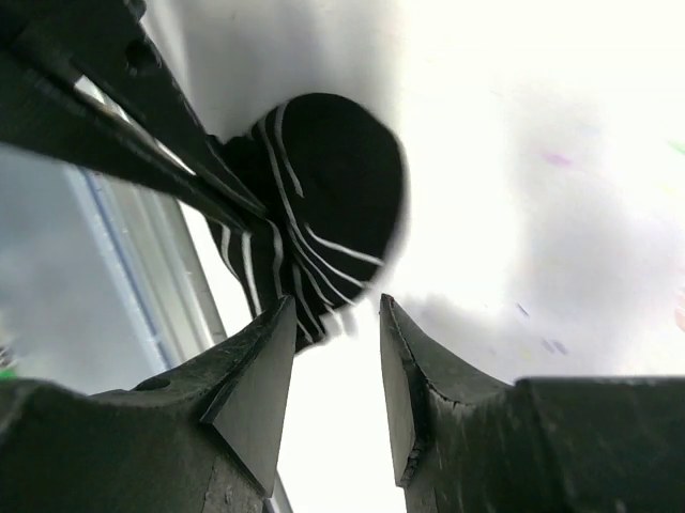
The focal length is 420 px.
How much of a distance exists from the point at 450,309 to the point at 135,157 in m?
0.116

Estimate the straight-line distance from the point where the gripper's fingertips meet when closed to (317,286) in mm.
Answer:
34

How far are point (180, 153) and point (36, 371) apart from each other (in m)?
0.578

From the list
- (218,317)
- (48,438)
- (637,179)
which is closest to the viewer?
(48,438)

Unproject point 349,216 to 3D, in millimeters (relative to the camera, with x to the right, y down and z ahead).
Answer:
(-1, -14, 158)

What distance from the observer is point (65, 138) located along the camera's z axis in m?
0.103

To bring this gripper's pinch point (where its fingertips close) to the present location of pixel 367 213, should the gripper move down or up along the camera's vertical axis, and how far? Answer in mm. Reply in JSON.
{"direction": "up", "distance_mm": 34}

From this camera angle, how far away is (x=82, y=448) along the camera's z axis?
0.040 m

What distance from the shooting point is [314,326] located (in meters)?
0.194

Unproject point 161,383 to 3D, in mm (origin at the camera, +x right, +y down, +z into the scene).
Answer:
(-35, 24, 77)

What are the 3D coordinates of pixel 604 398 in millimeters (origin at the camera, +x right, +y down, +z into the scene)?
(20, 12, 33)

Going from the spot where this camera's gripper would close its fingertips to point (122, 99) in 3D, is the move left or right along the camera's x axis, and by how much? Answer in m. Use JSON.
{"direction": "left", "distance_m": 0.054}

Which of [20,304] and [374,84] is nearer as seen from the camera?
[374,84]

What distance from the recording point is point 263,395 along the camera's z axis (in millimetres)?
100

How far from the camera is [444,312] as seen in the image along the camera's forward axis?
6.27 inches

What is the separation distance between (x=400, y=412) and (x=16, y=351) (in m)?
0.672

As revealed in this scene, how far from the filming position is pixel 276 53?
0.155 meters

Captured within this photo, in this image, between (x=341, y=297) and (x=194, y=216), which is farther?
(x=194, y=216)

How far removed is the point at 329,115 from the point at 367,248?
0.050m

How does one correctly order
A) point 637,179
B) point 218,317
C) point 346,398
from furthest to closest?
point 218,317
point 346,398
point 637,179

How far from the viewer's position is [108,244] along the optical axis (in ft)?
0.901

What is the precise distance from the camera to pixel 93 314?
35.1 cm

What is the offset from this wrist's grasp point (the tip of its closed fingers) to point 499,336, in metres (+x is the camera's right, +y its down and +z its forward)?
(0.058, 0.011, 0.001)

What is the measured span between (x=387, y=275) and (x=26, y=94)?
0.123 metres

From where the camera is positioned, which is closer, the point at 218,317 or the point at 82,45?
the point at 82,45

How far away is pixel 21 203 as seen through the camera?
34.6cm

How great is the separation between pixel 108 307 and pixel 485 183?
30.7 centimetres
